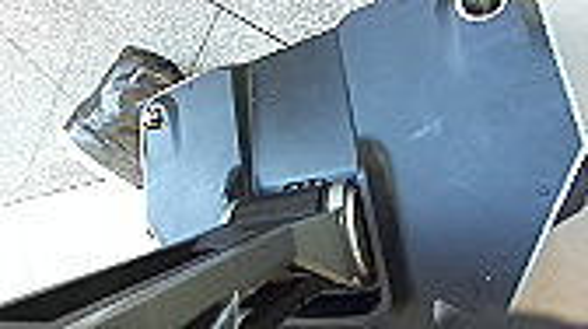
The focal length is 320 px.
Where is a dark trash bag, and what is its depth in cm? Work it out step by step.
Pixel: (99, 127)
Endpoints: (99, 162), (154, 52)
Size in the image = √((154 − 99)² + (162 − 52)²) = 123 px
Real size ≈ 29.6 cm
Depth = focal length × real size / size in the image = 320 × 29.6 / 123 = 77.0 cm
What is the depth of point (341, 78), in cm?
48.1
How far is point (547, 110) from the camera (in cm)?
34.2
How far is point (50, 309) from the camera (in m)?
0.184
